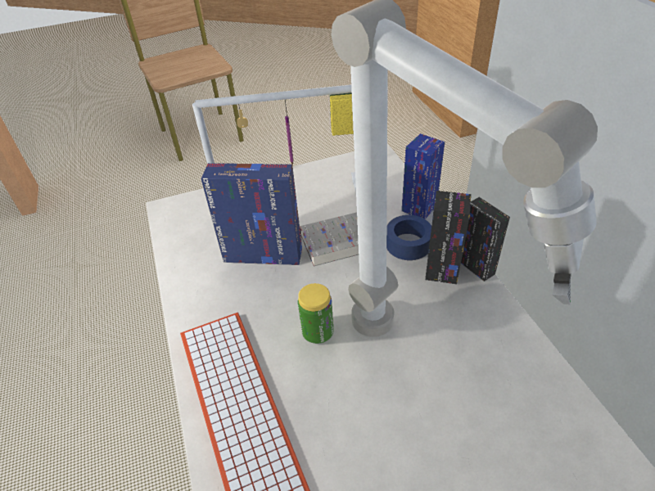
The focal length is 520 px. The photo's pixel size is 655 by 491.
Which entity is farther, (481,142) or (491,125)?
(481,142)

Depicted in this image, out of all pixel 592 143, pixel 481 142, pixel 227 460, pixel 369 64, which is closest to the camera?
pixel 592 143

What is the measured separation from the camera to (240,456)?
2.959ft

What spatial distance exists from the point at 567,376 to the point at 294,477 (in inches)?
21.85

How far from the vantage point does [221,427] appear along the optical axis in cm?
94.2

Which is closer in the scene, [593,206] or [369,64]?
[593,206]

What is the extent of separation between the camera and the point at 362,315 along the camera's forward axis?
1087mm

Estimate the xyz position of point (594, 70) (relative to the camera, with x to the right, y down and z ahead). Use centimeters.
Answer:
(61.5, -40.2, 118.9)

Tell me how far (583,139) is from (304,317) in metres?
0.635

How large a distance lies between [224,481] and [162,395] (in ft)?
3.729

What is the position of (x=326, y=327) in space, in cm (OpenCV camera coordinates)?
(-0.2, 16.7, 105.1)

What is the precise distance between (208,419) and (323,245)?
48.3cm

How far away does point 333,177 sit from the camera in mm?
1501

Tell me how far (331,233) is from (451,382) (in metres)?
0.466

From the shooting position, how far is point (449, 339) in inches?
42.38

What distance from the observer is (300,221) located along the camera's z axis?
1368 millimetres

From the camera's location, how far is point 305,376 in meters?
1.029

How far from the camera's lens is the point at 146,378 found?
1.969m

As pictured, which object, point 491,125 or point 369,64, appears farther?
point 369,64

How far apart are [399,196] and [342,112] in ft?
1.010

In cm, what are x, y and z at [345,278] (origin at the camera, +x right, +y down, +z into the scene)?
(4.1, 7.8, 121.3)

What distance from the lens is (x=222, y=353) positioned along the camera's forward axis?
105.9 centimetres

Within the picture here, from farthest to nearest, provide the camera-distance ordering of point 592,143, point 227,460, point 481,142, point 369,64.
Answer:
point 481,142 → point 227,460 → point 369,64 → point 592,143
